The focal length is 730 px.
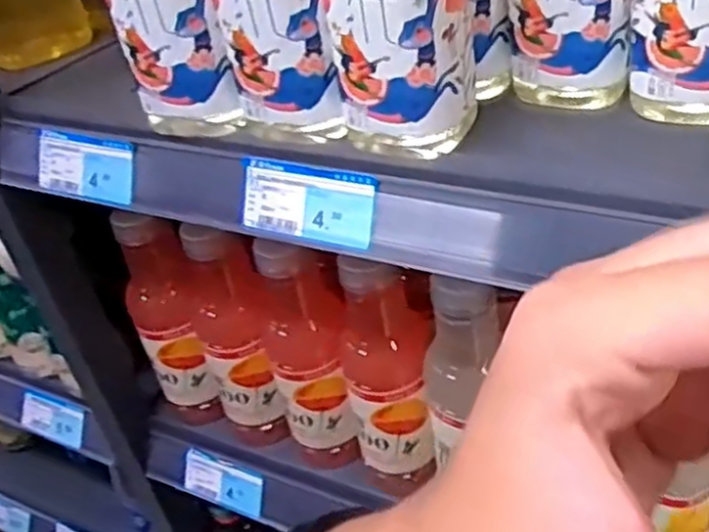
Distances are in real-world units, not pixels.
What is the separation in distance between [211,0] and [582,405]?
0.998 ft

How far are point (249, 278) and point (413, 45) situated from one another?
26.4 centimetres

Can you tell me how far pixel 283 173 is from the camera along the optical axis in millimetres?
393

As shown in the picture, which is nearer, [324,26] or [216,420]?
[324,26]

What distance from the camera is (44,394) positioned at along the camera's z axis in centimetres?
74.1

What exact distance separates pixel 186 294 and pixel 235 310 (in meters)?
0.045

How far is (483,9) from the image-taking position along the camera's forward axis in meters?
0.370

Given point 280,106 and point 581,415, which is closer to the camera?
point 581,415

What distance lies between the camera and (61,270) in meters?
0.639

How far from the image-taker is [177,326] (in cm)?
61.6

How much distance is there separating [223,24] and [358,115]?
0.085 metres

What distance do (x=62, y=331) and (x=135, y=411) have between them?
0.116m

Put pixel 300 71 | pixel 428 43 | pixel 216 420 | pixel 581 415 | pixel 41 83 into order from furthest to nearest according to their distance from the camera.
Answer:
pixel 216 420
pixel 41 83
pixel 300 71
pixel 428 43
pixel 581 415

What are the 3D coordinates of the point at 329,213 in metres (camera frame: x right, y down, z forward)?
(-0.012, -0.028, 0.381)

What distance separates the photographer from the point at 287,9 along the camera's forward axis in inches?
13.79

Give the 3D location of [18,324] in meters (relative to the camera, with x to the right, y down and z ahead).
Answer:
(-0.300, 0.048, 0.719)

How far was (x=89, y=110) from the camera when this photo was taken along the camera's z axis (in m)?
0.548

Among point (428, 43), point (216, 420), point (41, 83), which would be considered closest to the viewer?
point (428, 43)

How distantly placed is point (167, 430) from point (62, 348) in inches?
4.47

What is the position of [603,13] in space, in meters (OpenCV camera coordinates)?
(0.124, -0.126, 0.338)

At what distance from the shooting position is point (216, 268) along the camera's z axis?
1.829ft

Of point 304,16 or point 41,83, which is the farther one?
point 41,83

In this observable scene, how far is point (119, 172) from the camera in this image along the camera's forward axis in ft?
1.499
